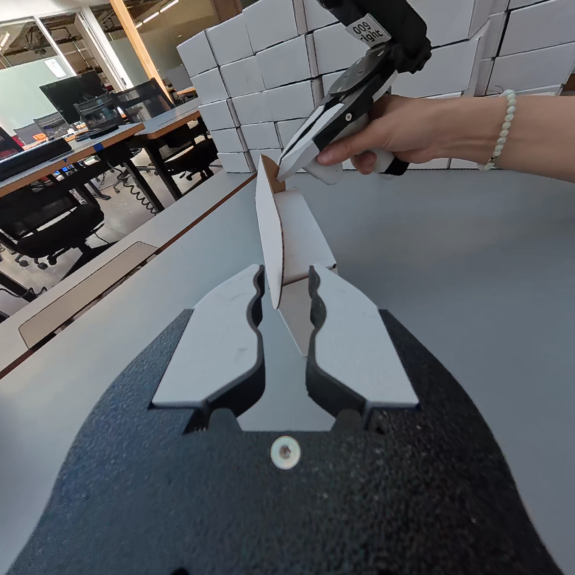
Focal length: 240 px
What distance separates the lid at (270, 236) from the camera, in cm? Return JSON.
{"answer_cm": 21.1}
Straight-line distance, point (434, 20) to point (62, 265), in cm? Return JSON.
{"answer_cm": 312.9}
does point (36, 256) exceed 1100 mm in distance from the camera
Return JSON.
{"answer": true}
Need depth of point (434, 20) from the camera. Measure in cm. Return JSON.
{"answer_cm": 30.6}
